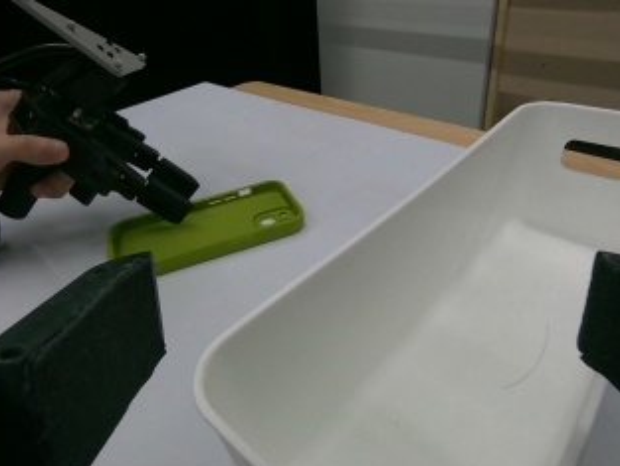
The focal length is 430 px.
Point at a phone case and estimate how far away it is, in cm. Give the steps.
Location: (250, 215)
Endpoints: (110, 256), (299, 204)
Size in the image = √((299 − 110)² + (256 − 204)²) = 196 px
Actual size ≈ 15.4 cm
Distance from the camera = focal length × actual size / size in the image = 430 × 15.4 / 196 = 33.8 cm
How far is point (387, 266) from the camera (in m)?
0.199
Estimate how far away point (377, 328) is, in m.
0.213
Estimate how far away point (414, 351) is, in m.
0.237
